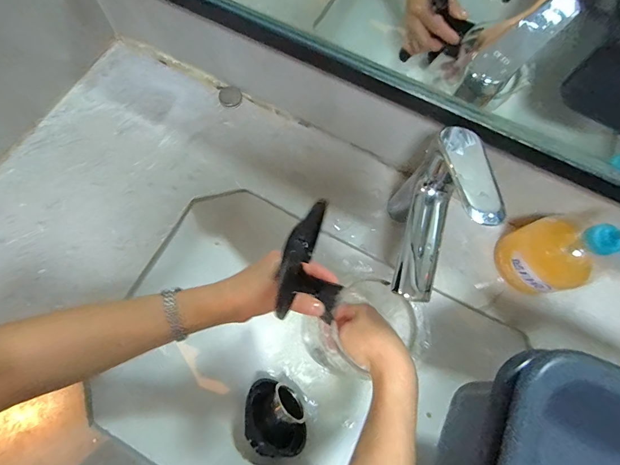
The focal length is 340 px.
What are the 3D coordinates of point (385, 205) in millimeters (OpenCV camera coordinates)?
(105, -38, 481)

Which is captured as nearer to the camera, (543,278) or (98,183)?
(543,278)

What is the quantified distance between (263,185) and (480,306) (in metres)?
0.330

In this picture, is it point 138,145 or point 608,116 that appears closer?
point 138,145

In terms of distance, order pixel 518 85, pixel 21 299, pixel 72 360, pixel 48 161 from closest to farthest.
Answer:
pixel 72 360, pixel 21 299, pixel 48 161, pixel 518 85

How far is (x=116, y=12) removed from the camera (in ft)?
1.562

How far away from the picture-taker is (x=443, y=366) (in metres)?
0.535

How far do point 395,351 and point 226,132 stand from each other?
1.215ft

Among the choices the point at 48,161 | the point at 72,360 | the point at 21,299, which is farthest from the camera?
the point at 48,161

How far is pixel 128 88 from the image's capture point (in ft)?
1.679

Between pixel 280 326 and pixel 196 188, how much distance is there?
0.855 ft

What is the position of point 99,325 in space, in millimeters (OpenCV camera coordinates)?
(-195, 86, 311)

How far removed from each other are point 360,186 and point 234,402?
373mm

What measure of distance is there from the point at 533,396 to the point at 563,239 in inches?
8.19

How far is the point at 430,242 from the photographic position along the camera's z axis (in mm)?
349

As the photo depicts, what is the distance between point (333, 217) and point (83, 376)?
332 millimetres

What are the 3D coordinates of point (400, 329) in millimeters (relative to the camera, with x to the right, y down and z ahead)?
(120, 127, 462)

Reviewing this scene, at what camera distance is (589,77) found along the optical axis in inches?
19.92

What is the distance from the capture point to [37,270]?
1.386ft

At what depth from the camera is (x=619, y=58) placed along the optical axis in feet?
1.553

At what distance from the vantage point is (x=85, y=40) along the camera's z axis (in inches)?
19.31

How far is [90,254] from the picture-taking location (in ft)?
1.410
